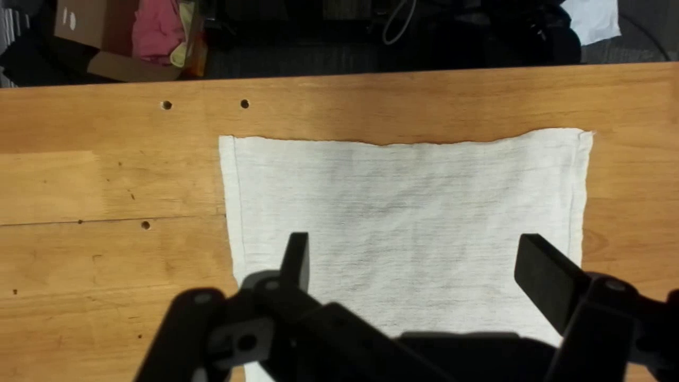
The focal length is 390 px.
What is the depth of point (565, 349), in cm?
8.1
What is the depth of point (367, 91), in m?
0.407
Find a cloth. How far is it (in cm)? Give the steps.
Pixel: (414, 213)
Opposite edges: (229, 243), (582, 235)
Apparent span = √((582 - 229)² + (243 - 235)²) = 353 px
True span ≈ 39.7 cm
Depth = focal length × true span / apparent span = 390 × 39.7 / 353 = 43.9 cm
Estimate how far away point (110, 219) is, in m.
0.423
